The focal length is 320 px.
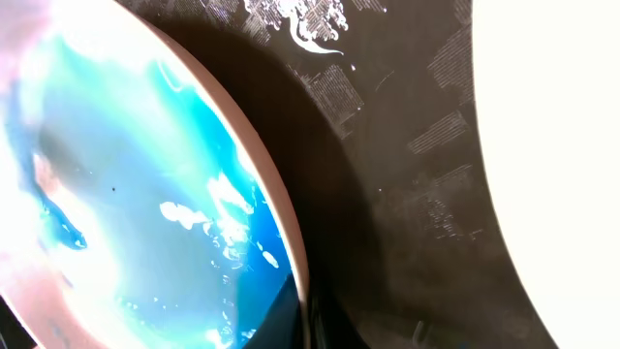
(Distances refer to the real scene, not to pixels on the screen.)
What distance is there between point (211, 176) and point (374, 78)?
55 mm

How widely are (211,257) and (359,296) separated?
2.00 inches

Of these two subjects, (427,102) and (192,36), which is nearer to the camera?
(427,102)

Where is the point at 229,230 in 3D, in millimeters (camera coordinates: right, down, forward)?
(-25, 18, 99)

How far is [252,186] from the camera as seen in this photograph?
8.9 centimetres

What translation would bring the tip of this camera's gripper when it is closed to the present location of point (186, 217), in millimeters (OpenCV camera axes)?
(-41, -20, 12)

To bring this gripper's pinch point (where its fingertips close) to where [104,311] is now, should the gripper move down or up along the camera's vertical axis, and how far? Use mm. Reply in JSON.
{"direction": "down", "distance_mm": 31}

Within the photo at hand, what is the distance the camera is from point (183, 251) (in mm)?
113

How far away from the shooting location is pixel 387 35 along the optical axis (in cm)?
6.7

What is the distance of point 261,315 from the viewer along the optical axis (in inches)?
4.13

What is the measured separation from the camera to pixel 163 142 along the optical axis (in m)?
0.10

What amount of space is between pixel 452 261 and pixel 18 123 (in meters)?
0.18

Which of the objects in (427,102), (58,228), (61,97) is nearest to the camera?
(427,102)

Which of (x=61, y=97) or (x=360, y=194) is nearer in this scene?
(x=360, y=194)

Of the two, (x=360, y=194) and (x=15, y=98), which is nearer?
(x=360, y=194)

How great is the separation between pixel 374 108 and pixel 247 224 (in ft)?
0.17

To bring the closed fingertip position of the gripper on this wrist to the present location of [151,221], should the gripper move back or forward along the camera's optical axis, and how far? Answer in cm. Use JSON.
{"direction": "forward", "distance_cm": 2.1}

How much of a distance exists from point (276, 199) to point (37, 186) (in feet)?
0.44

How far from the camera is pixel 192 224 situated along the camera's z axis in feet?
0.35

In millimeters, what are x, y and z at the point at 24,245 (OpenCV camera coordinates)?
(-141, 36, 155)

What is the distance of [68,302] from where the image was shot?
0.15 meters

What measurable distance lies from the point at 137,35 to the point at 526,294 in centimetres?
11.9

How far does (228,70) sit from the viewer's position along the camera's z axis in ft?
0.30

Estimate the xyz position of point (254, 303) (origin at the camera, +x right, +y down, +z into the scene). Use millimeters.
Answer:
(-18, 44, 105)

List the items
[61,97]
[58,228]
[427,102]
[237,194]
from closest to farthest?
[427,102] → [237,194] → [61,97] → [58,228]

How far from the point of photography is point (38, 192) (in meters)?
0.14

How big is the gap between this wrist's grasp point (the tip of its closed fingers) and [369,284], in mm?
19
